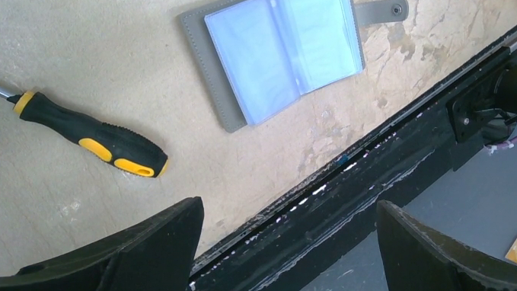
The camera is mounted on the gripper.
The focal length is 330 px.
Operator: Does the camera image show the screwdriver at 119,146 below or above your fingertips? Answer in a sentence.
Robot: In the camera image, the screwdriver at 119,146 is above the fingertips.
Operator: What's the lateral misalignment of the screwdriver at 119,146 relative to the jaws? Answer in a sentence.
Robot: The off-center distance of the screwdriver at 119,146 from the gripper centerline is 12.7 centimeters left.
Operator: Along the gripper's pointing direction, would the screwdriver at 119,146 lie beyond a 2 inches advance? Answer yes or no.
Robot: yes
